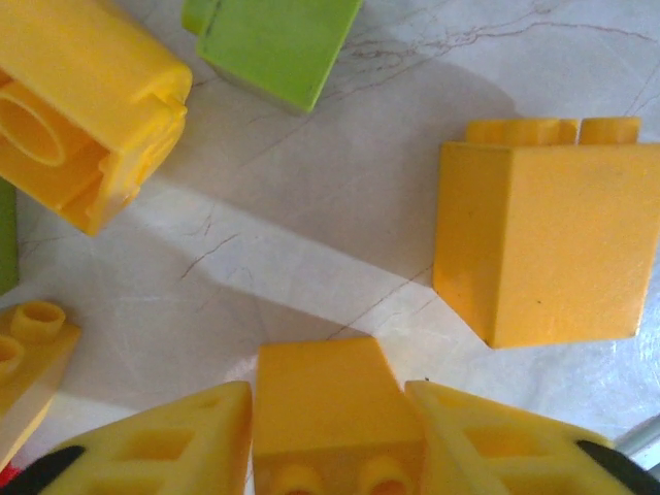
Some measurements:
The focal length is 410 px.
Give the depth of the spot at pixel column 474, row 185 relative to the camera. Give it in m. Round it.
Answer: approx. 0.08 metres
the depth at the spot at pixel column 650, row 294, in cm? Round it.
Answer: approx. 12 centimetres
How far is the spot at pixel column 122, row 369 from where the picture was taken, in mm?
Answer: approx. 104 millimetres
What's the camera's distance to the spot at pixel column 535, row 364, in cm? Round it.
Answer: approx. 12 centimetres
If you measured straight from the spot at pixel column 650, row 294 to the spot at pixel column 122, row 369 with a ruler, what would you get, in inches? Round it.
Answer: approx. 6 inches
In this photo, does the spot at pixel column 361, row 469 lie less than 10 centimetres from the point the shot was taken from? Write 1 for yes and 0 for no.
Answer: 1
